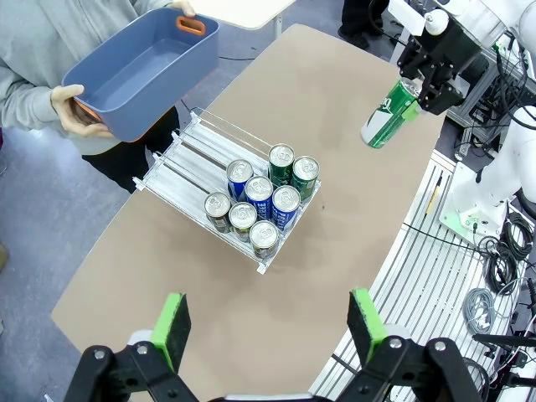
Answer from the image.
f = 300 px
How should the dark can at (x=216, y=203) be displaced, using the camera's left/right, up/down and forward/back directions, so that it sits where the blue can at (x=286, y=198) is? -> 129 mm right / 8 mm up / 16 mm back
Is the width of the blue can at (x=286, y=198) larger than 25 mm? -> yes
